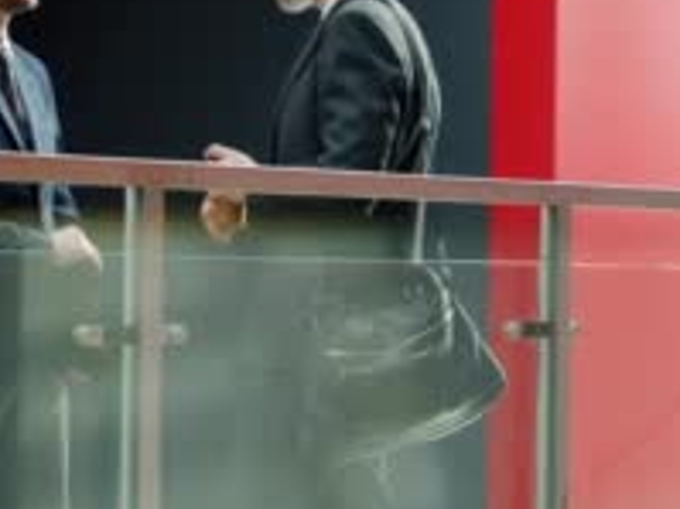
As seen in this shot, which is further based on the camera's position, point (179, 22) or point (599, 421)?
point (179, 22)

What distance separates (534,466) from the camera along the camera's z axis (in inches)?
151

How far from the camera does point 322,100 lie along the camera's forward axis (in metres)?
3.77

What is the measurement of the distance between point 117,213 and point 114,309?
11 centimetres

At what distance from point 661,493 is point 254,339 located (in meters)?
1.14

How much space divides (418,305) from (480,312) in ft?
0.56

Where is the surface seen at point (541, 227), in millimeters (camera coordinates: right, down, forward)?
(294, -40, 3811)

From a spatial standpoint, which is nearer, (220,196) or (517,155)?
(220,196)

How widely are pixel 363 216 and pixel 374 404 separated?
0.85 feet

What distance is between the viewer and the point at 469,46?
7.15m

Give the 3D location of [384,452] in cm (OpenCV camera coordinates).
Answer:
(6, 27, 350)

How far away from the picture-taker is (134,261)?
3.13 m

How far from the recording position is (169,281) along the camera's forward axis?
3173 mm

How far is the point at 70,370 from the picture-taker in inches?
120

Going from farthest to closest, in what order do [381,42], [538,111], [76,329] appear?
[538,111]
[381,42]
[76,329]

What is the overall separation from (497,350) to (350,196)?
1.62ft

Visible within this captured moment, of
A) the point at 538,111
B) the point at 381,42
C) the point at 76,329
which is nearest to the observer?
the point at 76,329

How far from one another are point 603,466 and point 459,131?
325 cm

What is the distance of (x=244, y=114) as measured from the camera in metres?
7.46

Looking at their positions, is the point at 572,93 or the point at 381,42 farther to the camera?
the point at 572,93

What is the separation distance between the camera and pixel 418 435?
11.7 feet

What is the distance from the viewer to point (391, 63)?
3.76 metres

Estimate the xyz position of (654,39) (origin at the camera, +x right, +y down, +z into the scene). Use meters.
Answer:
(0.90, -0.62, 7.49)
